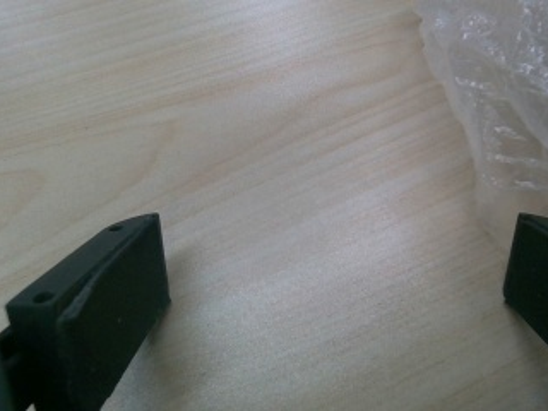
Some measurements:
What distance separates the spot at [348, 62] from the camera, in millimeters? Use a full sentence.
The z-distance from the camera to the spot at [348, 62] is 154 millimeters.
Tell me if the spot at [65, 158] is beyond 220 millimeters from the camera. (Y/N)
N.
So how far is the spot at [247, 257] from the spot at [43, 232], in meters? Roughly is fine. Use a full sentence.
A string stretched from the spot at [247, 257] to the spot at [43, 232] would measure 0.07 meters.
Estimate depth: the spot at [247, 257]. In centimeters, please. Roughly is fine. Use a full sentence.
The spot at [247, 257] is at a depth of 12 centimeters.
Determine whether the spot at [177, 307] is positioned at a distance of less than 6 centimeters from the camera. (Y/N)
N.
